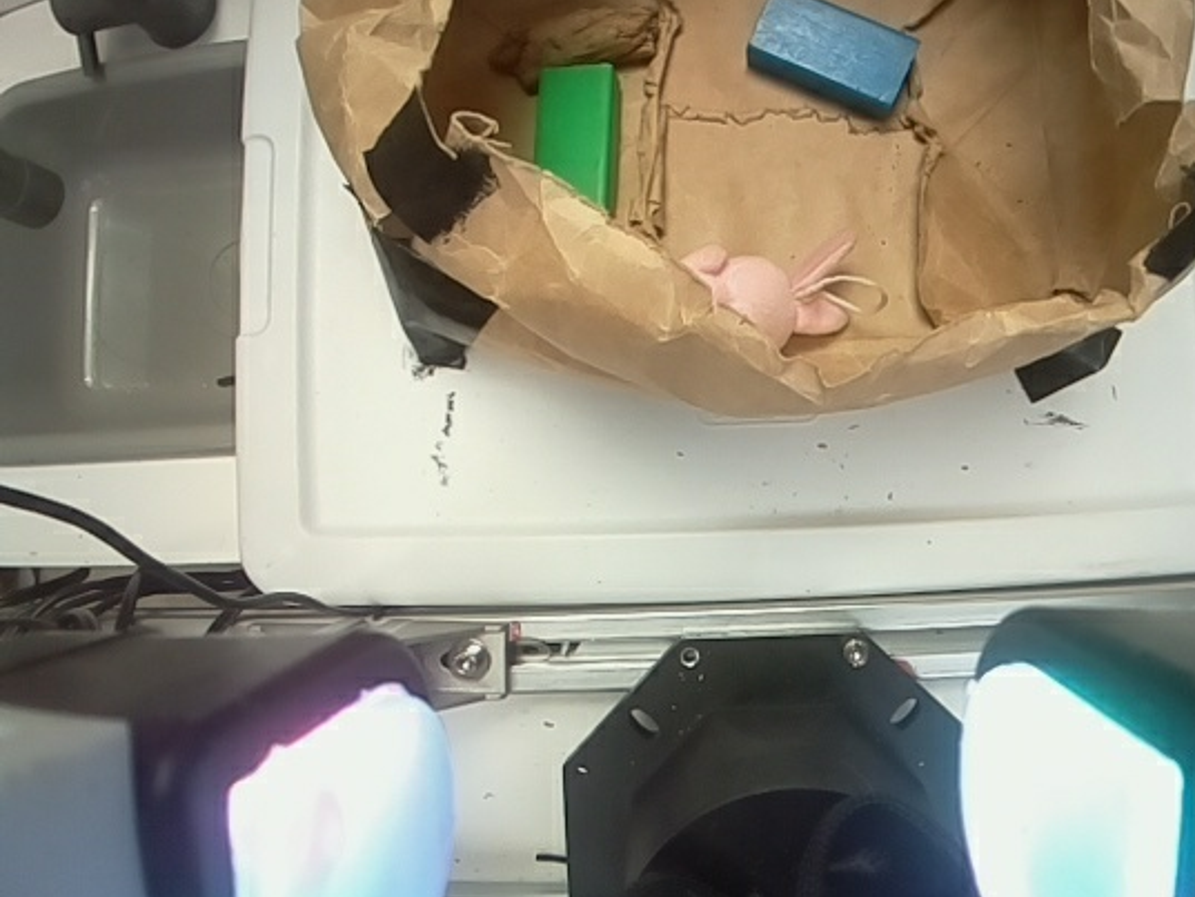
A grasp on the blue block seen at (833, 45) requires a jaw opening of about 3.5cm.
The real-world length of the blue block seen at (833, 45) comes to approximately 6.3cm.
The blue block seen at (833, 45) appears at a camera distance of 28.1cm.
